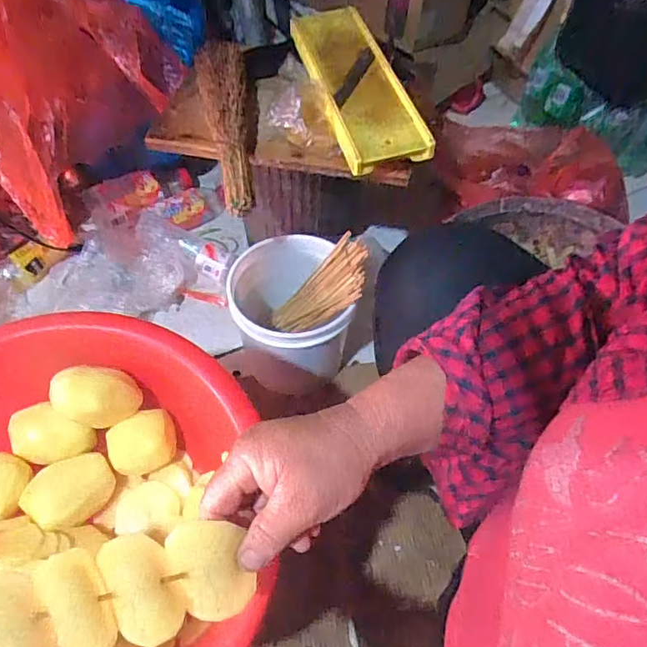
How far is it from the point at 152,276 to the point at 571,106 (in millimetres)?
847

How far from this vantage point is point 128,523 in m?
0.45

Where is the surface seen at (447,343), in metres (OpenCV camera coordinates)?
(0.075, 0.014, 0.325)

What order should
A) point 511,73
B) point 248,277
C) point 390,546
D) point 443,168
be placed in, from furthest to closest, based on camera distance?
1. point 511,73
2. point 443,168
3. point 248,277
4. point 390,546

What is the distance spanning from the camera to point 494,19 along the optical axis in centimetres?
109.4

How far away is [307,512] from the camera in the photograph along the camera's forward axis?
28.0 cm

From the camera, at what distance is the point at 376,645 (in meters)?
0.60

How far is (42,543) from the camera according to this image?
1.317 feet

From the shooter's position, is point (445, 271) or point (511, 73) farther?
point (511, 73)

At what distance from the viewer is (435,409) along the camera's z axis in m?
0.31

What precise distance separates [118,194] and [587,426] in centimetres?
91.0

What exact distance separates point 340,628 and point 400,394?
0.45 meters

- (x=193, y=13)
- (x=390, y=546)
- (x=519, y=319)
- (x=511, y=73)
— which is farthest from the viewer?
(x=511, y=73)

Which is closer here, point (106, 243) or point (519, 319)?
point (519, 319)

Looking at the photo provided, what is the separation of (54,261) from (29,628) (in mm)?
795

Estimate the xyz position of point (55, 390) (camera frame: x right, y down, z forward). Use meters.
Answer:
(-0.243, 0.061, 0.429)

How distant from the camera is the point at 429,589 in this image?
0.65 meters

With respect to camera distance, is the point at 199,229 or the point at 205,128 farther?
the point at 199,229

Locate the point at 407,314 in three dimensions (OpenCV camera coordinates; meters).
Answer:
(0.138, -0.010, 0.893)

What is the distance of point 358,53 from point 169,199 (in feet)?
1.39

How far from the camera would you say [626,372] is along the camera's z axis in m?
0.25

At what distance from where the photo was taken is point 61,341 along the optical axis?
17.54 inches

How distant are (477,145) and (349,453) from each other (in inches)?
32.33
